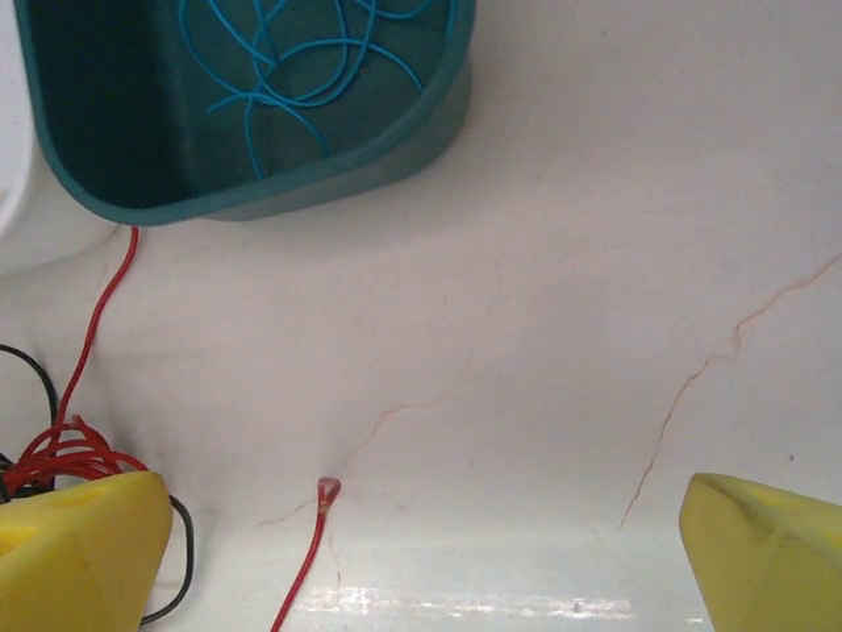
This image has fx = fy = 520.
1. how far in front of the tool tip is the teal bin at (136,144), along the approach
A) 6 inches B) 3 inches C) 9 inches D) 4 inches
A
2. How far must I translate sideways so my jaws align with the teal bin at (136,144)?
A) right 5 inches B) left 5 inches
B
